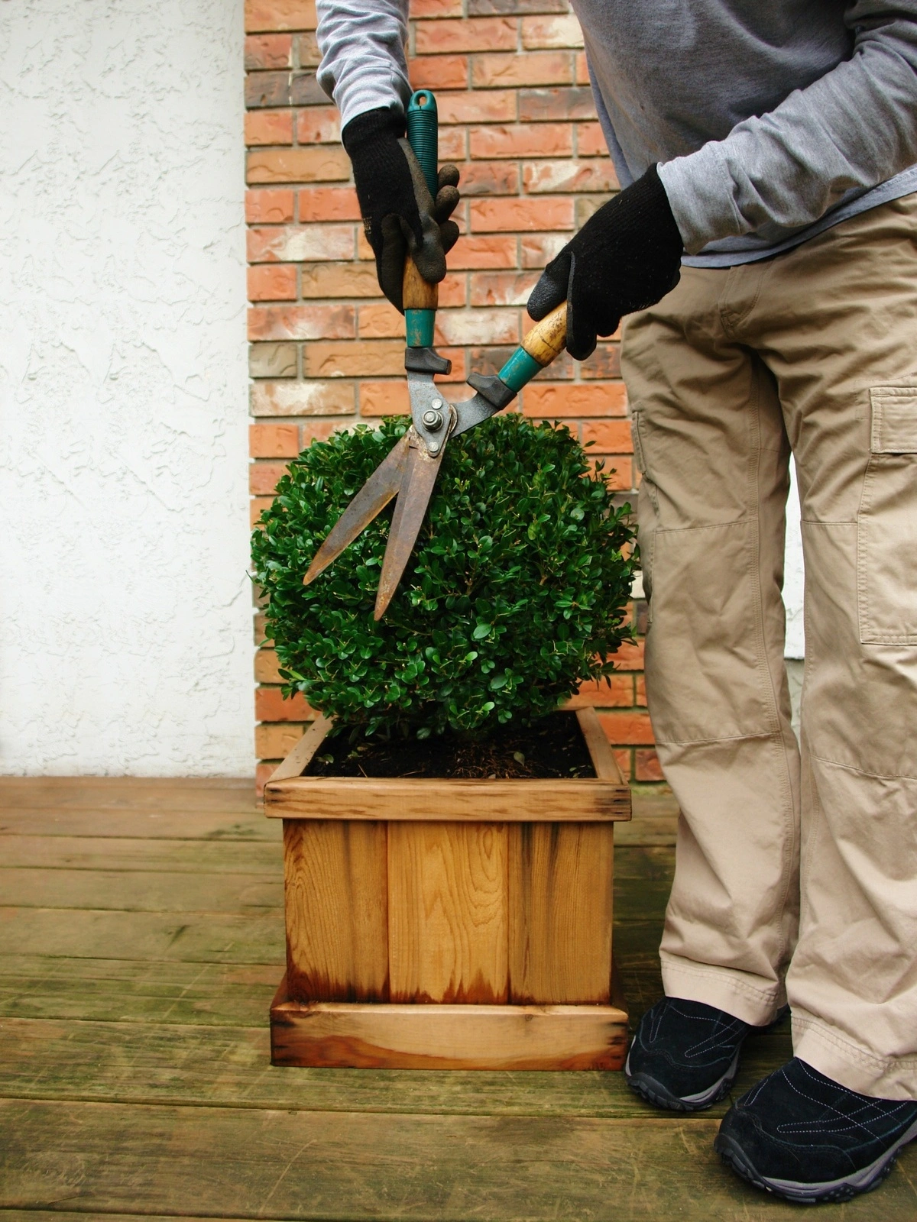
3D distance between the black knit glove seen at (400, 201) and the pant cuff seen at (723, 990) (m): 0.9
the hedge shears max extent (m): 0.6
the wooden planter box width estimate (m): 0.3
